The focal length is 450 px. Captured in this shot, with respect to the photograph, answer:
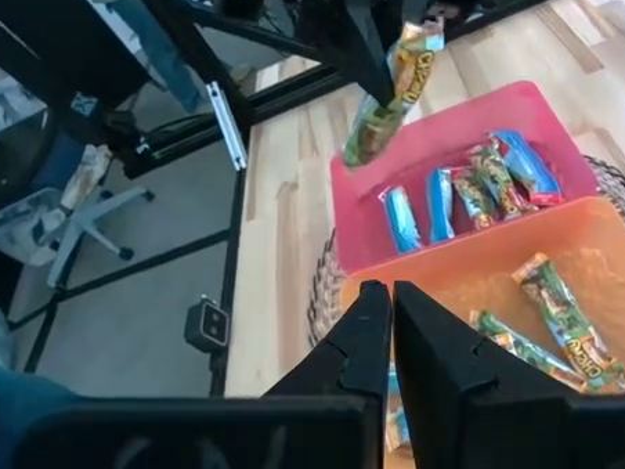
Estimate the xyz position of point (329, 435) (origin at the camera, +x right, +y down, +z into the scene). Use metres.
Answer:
(0.001, 0.015, 0.034)

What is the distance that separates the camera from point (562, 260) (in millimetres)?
413

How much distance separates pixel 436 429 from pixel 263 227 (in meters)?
0.595

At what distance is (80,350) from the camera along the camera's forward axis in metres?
2.051

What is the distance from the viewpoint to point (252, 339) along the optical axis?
0.547m

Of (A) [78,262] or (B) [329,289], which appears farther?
(A) [78,262]

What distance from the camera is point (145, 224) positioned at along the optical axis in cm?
241.2

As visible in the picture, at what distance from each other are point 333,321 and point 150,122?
9.786ft

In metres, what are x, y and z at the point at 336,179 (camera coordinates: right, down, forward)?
(0.030, -0.067, 0.542)

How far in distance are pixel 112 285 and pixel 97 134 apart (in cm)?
156.7

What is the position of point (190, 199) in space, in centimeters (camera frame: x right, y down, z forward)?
(-61.5, -17.7, 236.0)

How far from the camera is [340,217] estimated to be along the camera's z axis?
1.665 ft

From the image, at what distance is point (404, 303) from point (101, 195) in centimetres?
296.1

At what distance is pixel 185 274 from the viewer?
2.019 m

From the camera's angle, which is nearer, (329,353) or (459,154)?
(329,353)

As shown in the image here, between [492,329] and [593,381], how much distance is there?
0.085 metres

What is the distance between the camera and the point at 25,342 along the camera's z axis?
2284mm

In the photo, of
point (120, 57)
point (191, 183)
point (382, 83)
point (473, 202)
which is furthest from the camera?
point (120, 57)

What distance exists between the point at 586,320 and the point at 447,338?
1.180 feet

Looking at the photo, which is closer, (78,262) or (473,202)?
(473,202)

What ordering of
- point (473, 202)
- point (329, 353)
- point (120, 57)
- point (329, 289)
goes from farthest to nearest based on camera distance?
point (120, 57)
point (329, 289)
point (473, 202)
point (329, 353)

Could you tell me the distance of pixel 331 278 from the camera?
0.538 m

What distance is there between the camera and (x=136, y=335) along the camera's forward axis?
193.2 cm
